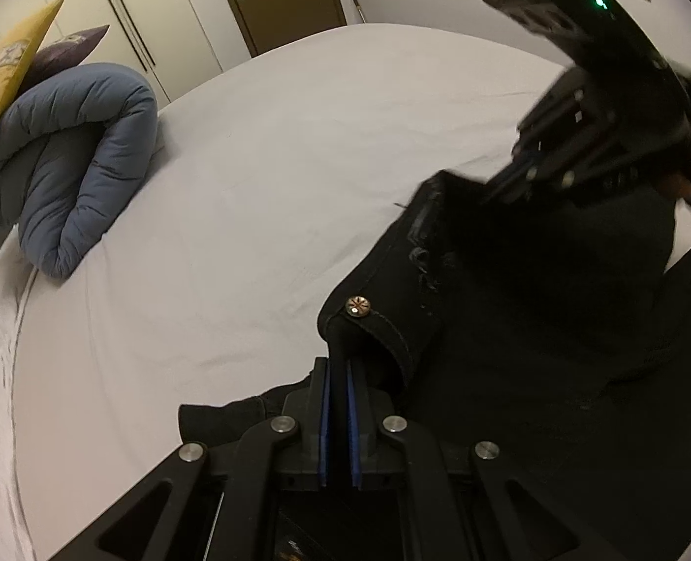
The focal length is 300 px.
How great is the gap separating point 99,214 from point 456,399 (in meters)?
0.675

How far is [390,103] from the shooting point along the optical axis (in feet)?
1.417

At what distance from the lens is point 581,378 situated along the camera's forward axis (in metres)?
0.155

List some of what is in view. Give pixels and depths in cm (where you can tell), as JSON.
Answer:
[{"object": "bed sheet", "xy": [263, 182], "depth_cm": 38.9}, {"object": "rolled blue duvet", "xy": [66, 162]}, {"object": "small metal rivet", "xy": [356, 305]}]

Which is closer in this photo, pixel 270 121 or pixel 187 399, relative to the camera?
pixel 187 399

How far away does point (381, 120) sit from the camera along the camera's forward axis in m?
0.406

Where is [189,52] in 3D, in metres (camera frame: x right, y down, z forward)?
(-1.098, -1.644, 1.517)

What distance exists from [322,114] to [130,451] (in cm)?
55.4

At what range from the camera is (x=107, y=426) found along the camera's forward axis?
0.831 ft

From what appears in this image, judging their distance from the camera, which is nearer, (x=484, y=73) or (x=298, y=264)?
(x=298, y=264)

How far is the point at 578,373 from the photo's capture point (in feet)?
0.518

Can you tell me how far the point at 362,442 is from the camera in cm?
7.5

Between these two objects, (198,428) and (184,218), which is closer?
(198,428)

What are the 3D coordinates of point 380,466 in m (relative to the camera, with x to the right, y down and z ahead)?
(0.009, 0.048, 0.068)

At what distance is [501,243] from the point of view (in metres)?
0.201

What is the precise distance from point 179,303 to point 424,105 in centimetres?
44.3

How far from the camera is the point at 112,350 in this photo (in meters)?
0.306
